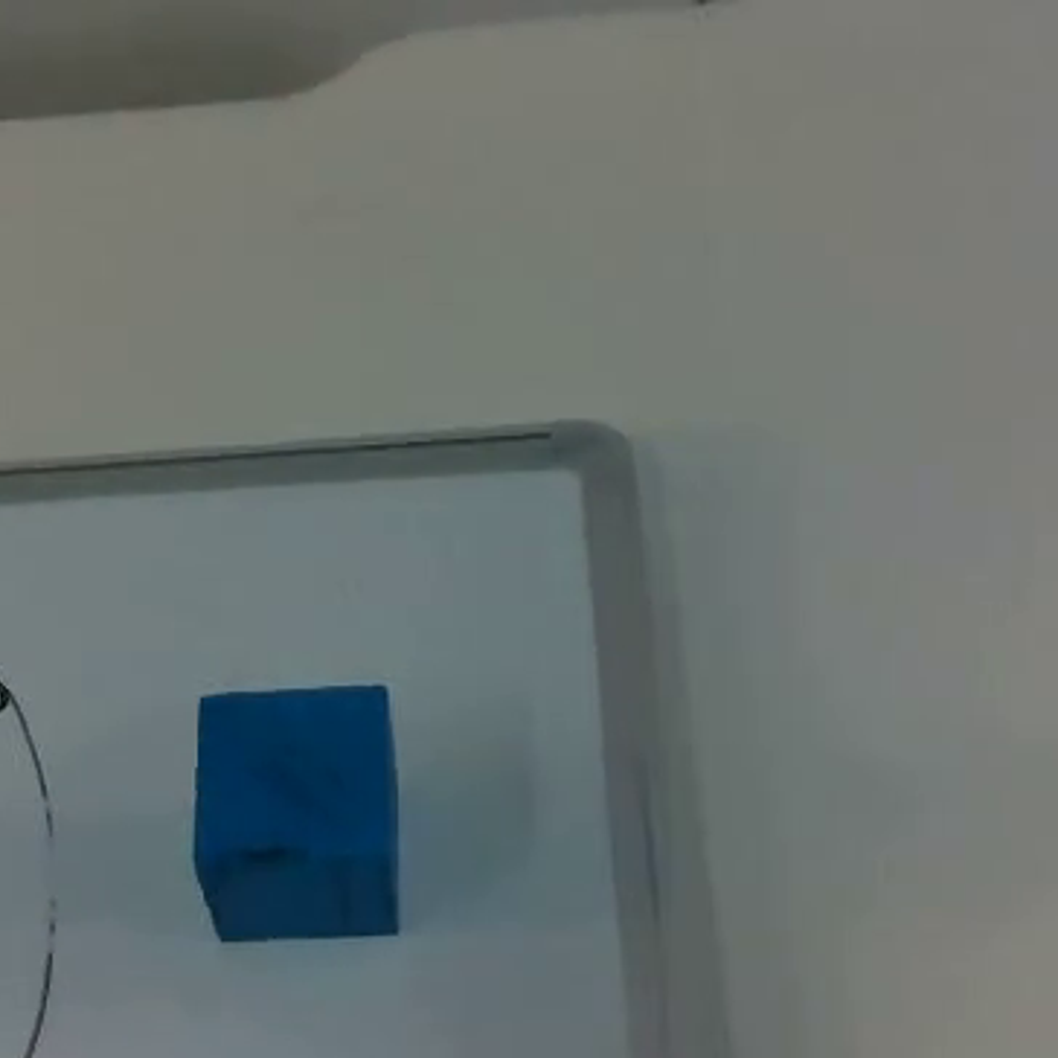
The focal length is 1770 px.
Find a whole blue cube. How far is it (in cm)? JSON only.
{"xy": [297, 792], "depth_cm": 43.2}
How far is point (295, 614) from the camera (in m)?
0.521
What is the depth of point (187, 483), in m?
0.549
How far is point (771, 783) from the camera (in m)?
0.483
